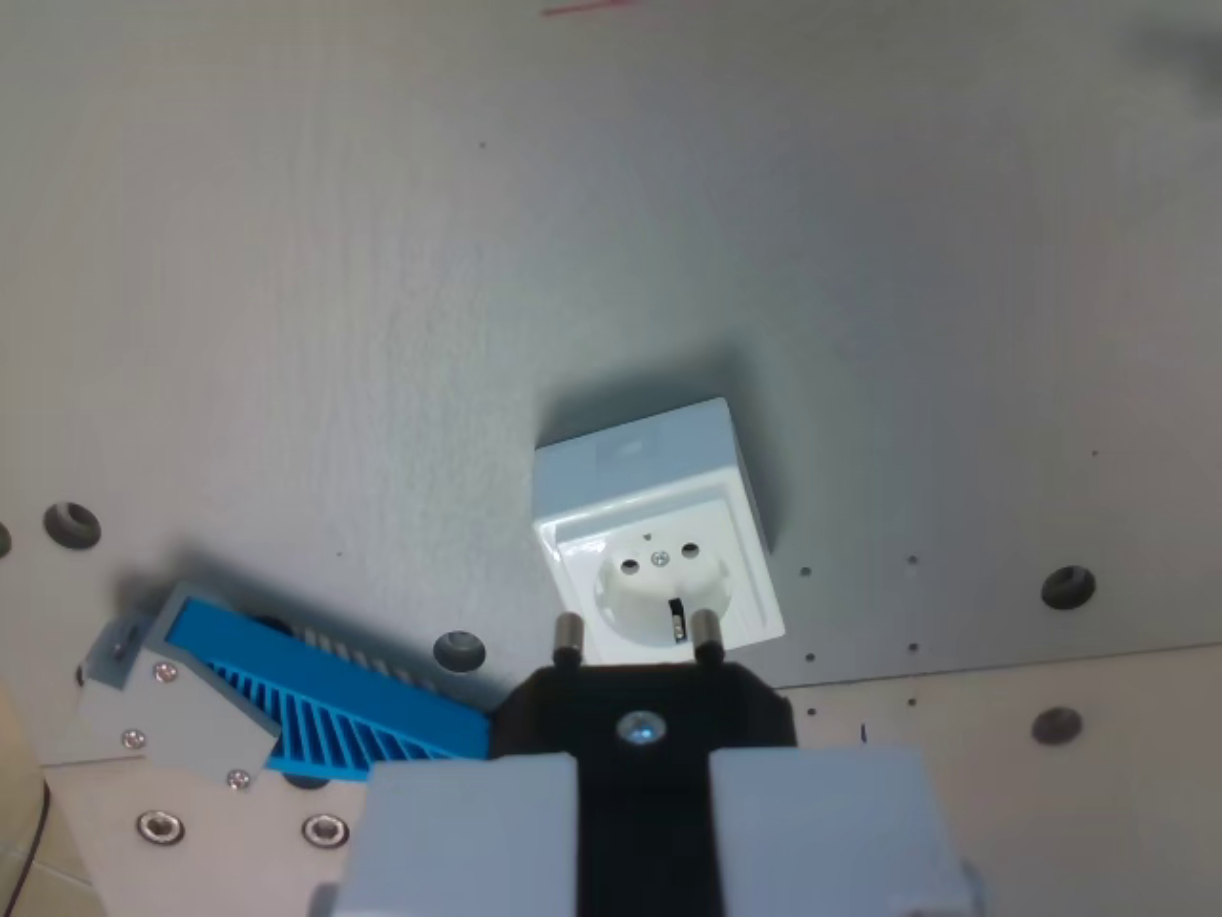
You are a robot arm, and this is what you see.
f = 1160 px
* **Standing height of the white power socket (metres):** 0.048
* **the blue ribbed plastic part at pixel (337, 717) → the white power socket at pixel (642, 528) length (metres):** 0.125
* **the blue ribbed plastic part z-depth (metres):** 0.372
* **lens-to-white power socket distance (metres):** 0.325
